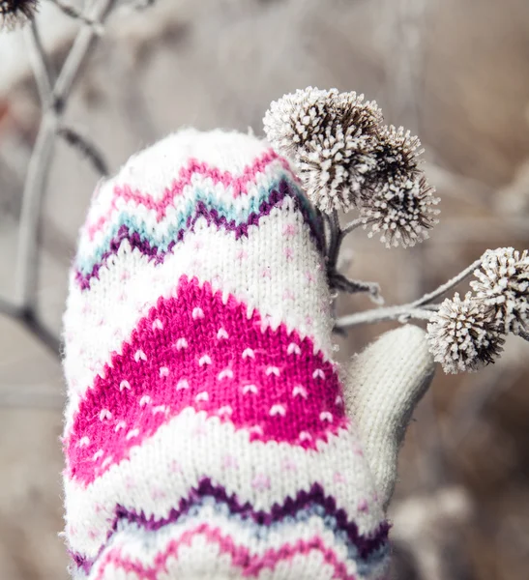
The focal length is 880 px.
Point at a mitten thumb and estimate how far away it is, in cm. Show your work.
Position in the image: (387, 398)
Opposite edges: (381, 503), (398, 329)
Span in the image = √((398 - 381)² + (503 - 329)²) = 175 px
Physical span ≈ 6.3 cm
Depth = focal length × physical span / span in the image = 880 × 6.3 / 175 = 31.7 cm
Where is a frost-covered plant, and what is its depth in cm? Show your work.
Position in the image: (355, 162)
Opposite edges: (279, 99), (430, 226)
Span in the image = √((430 - 279)² + (226 - 99)²) = 197 px
Physical span ≈ 6.2 cm
Depth = focal length × physical span / span in the image = 880 × 6.2 / 197 = 27.7 cm
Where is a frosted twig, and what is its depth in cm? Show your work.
Position in the image: (33, 210)
Opposite edges: (21, 304), (46, 113)
Span in the image = √((46 - 21)² + (304 - 113)²) = 193 px
Physical span ≈ 8.7 cm
Depth = focal length × physical span / span in the image = 880 × 8.7 / 193 = 39.7 cm
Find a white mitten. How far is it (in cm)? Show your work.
Position in the image: (222, 382)
Opposite edges: (176, 134), (261, 575)
Span in the image = √((261 - 176)² + (575 - 134)²) = 449 px
Physical span ≈ 15.6 cm
Depth = focal length × physical span / span in the image = 880 × 15.6 / 449 = 30.6 cm
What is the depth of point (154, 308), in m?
0.31
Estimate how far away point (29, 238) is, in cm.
40.1
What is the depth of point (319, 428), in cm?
29.5
